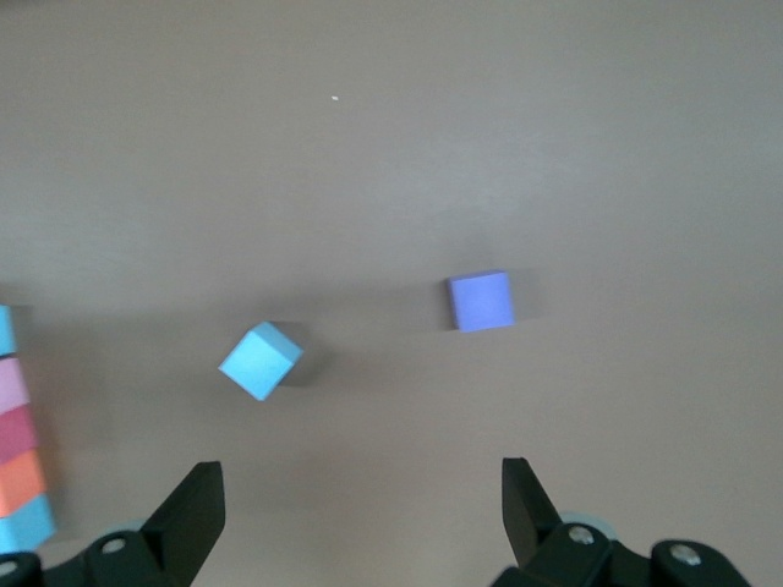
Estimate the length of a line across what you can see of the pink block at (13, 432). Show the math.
Actual size ≈ 5.7 cm
Endpoints: (8, 411), (19, 454)
Size in pixels = sqrt((19 - 8)^2 + (454 - 411)^2) = 44 px
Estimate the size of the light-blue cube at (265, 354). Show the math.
Actual size ≈ 7.7 cm
Endpoints: (239, 386), (282, 334)
Size in pixels = sqrt((282 - 239)^2 + (386 - 334)^2) = 67 px
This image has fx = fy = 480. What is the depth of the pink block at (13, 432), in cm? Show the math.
Distance = focal length * actual size / size in pixels = 480 * 5.7 / 44 = 62.2 cm
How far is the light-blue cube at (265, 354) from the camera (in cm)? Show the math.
Distance = focal length * actual size / size in pixels = 480 * 7.7 / 67 = 55.2 cm
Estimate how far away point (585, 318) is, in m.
0.588
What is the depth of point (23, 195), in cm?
57.6
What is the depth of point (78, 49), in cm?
55.6
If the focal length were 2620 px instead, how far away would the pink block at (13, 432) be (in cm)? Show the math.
Distance = focal length * actual size / size in pixels = 2620 * 5.7 / 44 = 339.4 cm
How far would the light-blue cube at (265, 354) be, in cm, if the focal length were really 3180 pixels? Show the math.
Distance = focal length * actual size / size in pixels = 3180 * 7.7 / 67 = 365.5 cm
